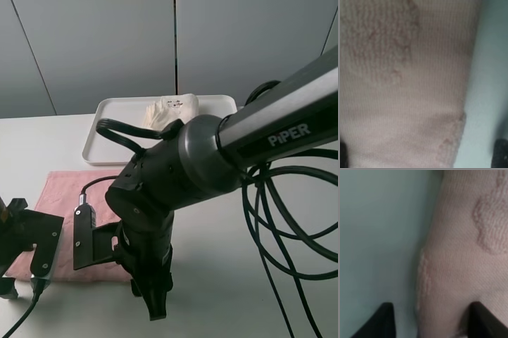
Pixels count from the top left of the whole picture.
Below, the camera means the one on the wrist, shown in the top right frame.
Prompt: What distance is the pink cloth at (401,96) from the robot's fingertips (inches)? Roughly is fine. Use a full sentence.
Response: The distance from the fingertips to the pink cloth at (401,96) is 2 inches.

